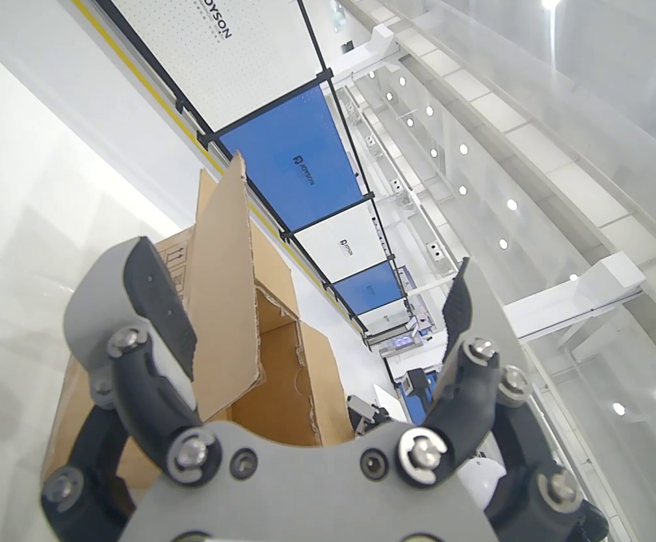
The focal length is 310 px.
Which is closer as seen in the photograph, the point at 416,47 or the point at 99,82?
the point at 99,82

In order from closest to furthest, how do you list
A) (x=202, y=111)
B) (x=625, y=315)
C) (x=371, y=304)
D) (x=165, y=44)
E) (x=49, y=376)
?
1. (x=49, y=376)
2. (x=165, y=44)
3. (x=202, y=111)
4. (x=371, y=304)
5. (x=625, y=315)

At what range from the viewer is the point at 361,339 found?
232.74 inches

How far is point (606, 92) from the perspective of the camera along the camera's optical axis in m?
5.946

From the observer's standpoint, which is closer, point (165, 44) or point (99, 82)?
point (99, 82)

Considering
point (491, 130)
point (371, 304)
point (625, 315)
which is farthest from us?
point (491, 130)

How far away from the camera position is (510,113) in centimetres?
794.4

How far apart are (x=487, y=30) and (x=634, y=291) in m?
7.094

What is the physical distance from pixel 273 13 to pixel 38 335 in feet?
7.620

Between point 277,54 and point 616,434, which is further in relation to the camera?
point 616,434

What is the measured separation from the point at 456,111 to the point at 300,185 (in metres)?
8.376

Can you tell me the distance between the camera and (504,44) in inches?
291.41

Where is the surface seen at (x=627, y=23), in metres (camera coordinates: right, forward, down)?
(5.475, 4.908, -4.436)

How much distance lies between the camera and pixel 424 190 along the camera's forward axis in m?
9.936

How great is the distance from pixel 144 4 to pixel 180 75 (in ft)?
1.449

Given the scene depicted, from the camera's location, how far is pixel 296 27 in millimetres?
1932

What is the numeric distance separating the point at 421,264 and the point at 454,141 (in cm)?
405.2

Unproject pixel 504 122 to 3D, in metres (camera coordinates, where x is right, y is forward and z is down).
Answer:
(4.606, 7.897, -3.851)

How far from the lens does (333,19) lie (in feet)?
30.304

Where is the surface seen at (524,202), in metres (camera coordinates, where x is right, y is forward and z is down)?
(5.153, 8.166, -1.800)

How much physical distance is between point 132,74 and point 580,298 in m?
8.571

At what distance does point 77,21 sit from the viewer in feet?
4.500

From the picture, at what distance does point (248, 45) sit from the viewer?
6.359 ft
